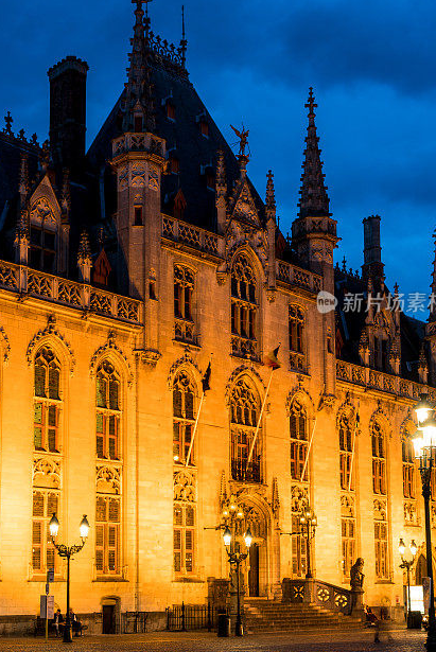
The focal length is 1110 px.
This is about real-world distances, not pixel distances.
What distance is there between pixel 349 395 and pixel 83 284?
74.2 ft

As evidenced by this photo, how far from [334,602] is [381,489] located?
1171cm

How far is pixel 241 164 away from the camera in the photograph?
54958 millimetres

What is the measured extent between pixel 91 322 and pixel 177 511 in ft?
31.2

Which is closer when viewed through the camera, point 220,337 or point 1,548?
point 1,548

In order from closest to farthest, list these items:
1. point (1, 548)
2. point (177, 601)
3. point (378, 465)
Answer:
point (1, 548), point (177, 601), point (378, 465)

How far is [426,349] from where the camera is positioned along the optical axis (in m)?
75.9

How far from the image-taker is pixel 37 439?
42.2 m

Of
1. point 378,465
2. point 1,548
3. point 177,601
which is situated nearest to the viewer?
point 1,548

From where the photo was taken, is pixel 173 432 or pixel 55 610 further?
pixel 173 432

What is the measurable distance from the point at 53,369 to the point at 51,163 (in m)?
11.6

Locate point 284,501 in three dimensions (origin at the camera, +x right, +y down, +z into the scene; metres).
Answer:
(3.28, 8.63, 54.75)

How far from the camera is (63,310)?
43.3 metres

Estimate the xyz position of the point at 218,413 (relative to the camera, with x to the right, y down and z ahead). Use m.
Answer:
(0.00, 4.03, 51.04)

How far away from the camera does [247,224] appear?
54776mm

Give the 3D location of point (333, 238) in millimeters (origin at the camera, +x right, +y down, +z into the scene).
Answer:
(6357, -4843, 61105)

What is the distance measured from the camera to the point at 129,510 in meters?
45.4

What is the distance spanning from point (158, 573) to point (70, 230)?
49.4 ft

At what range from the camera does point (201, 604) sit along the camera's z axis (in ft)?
157

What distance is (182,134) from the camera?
57.6 m

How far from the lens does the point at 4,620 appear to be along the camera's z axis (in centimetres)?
3906

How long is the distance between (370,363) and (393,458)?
19.0ft

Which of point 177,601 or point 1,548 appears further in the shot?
point 177,601
